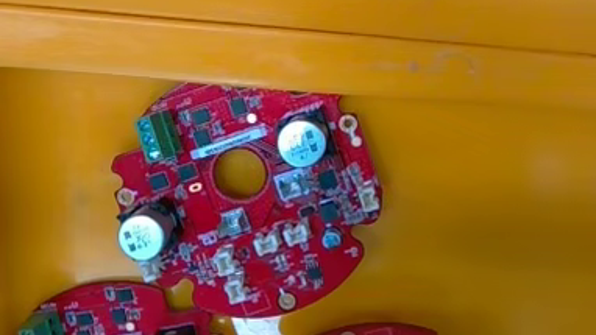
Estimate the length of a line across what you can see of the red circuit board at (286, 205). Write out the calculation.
Real size ≈ 9.5 cm
Edges: (117, 193), (378, 212)
Size in the image = √((378 − 117)² + (212 − 193)²) = 262 px
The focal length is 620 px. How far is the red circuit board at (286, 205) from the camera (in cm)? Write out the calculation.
Depth = focal length × real size ÷ size in the image = 620 × 9.5 ÷ 262 = 22.5 cm
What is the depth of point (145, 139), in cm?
21.0
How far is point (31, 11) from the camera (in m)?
0.144
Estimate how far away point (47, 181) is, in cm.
22.5
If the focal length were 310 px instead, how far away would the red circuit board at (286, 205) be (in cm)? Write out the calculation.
Depth = focal length × real size ÷ size in the image = 310 × 9.5 ÷ 262 = 11.2 cm
